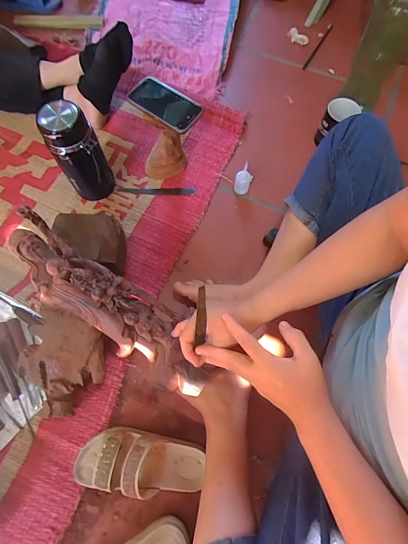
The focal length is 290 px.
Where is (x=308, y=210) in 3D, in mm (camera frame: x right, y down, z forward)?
(181, -107, 506)

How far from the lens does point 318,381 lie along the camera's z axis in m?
0.33

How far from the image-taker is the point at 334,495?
0.29 meters

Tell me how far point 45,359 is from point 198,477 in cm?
33.1

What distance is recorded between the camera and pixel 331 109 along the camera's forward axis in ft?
2.35

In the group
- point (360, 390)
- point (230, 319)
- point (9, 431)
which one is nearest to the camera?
point (360, 390)

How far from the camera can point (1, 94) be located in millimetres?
701

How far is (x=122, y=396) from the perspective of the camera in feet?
1.84

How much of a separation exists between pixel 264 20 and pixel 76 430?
1222 millimetres

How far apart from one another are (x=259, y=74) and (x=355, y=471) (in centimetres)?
97.4

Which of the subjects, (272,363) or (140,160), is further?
(140,160)

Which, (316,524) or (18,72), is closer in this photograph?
(316,524)

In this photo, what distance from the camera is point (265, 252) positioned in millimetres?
685

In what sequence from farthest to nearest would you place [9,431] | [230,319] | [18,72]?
[18,72]
[9,431]
[230,319]

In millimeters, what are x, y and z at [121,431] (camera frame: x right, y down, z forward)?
(-146, 284, 519)

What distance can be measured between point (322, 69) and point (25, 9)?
93.4 cm

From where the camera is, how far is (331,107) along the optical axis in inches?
27.89

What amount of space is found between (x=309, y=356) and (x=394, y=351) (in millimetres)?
120

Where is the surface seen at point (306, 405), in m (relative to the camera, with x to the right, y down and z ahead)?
(0.113, 0.147, 0.322)

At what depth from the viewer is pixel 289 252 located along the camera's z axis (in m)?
0.53

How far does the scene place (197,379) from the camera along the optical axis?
1.496ft

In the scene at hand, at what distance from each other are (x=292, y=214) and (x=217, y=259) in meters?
0.21

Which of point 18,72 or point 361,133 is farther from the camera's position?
point 18,72
